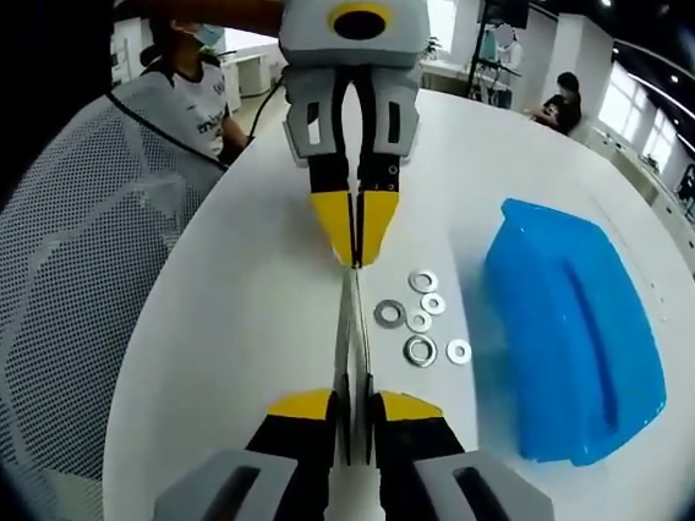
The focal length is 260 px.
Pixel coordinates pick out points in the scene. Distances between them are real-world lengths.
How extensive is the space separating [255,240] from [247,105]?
152.25 inches

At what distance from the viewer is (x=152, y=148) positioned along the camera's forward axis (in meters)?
0.181

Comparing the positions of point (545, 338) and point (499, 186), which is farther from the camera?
point (499, 186)

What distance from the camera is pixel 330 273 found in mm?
171

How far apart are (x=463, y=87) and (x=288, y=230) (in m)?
2.395

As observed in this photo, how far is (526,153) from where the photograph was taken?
360mm

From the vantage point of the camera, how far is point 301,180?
246 mm

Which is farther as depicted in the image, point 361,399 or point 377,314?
point 377,314

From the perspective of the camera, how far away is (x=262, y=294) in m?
0.158

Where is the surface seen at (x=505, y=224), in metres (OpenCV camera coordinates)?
(0.105, -0.026, 0.149)

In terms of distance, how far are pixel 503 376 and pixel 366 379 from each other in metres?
0.084

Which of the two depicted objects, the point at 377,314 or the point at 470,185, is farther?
the point at 470,185

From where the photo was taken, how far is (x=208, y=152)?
252 millimetres

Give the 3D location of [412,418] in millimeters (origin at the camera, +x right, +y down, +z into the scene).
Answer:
(23, 56, 77)

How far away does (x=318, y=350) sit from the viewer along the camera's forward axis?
136mm

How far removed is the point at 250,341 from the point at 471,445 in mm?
136

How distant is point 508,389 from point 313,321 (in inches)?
4.92

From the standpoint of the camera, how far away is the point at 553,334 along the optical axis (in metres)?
0.093

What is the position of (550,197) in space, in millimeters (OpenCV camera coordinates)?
(272, -91, 265)

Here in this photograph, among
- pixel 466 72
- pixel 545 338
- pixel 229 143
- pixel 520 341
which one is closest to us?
pixel 545 338

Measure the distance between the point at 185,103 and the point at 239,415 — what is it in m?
0.763

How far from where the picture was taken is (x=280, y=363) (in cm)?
12.9

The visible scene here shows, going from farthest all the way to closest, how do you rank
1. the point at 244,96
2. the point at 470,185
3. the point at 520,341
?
the point at 244,96
the point at 470,185
the point at 520,341
